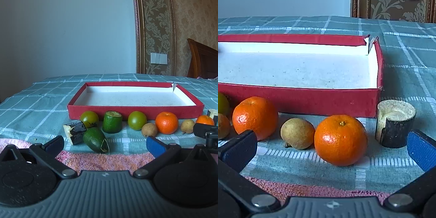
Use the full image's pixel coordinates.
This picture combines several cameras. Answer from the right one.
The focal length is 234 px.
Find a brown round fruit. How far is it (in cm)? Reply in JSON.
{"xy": [297, 133], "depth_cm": 18.5}
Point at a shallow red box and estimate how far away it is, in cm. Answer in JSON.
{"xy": [279, 97], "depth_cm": 22.9}
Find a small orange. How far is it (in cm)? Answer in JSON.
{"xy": [341, 140], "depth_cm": 16.5}
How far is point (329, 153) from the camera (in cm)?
16.7
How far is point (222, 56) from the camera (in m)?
0.391
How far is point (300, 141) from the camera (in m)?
0.185
